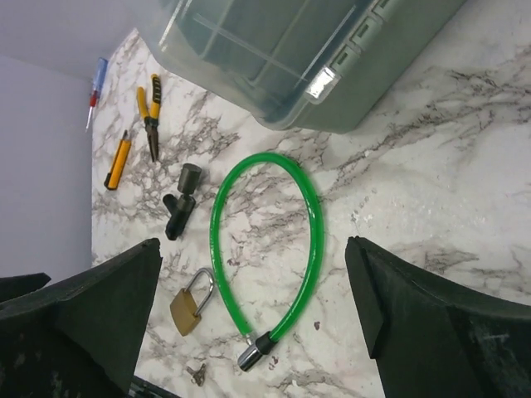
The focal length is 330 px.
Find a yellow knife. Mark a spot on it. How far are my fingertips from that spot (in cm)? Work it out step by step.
Where the fingertips would meet: at (255, 244), depth ≈ 14.9 cm
Yellow knife: at (118, 159), depth ≈ 67.7 cm
Forward = object depth - fingertip depth = 67.7 - 14.9 = 52.8 cm
Right of the fingertips ≈ -30.8 cm
Down from the fingertips ≈ -10.7 cm
Total distance = sqrt(forward^2 + right^2 + down^2) = sqrt(52.8^2 + (-30.8)^2 + (-10.7)^2) = 62.1 cm
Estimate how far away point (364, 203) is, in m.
0.317
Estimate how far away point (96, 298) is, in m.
0.093
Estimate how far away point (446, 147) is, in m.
0.270
